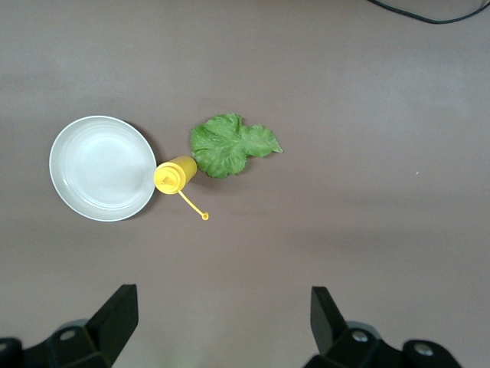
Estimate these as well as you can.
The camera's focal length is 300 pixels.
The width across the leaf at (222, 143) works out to 0.14 meters.
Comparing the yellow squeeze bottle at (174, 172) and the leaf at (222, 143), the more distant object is the leaf.
